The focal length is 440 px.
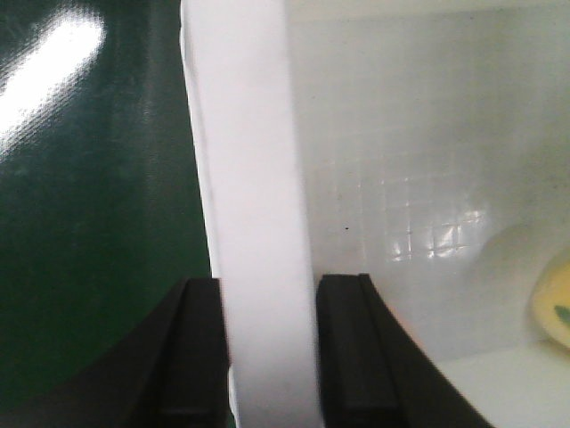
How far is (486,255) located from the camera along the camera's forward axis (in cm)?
33.1

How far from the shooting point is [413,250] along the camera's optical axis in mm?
324

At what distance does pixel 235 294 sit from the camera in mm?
82

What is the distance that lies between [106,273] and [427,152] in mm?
246

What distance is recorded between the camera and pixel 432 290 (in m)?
0.328

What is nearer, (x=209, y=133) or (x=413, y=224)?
(x=209, y=133)

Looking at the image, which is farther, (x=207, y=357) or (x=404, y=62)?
(x=404, y=62)

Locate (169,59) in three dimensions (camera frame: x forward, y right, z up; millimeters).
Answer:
(325, -78, 99)

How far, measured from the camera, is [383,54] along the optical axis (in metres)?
0.303

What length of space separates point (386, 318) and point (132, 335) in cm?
5.1

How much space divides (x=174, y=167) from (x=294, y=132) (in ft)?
0.833

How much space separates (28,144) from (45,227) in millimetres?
60

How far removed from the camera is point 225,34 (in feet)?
0.262

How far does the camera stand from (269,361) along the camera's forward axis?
8.2 centimetres

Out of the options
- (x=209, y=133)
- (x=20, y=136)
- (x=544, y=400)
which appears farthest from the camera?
(x=20, y=136)

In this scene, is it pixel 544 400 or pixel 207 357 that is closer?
pixel 207 357

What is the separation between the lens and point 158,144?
0.323 metres

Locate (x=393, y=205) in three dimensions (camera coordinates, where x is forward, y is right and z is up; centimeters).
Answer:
(31.9, 8.4, -0.8)

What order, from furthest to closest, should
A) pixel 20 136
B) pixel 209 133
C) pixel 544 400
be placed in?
pixel 20 136
pixel 544 400
pixel 209 133

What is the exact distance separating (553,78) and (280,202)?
1.065ft

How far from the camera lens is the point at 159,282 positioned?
0.321 m

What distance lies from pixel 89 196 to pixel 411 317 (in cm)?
25.0

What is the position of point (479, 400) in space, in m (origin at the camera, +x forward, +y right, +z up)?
(0.289, 0.132, -0.134)
